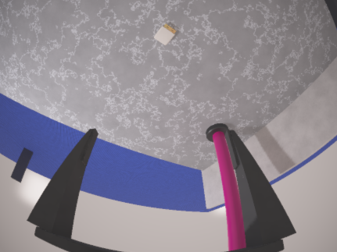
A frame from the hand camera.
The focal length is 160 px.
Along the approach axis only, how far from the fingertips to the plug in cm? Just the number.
29.2

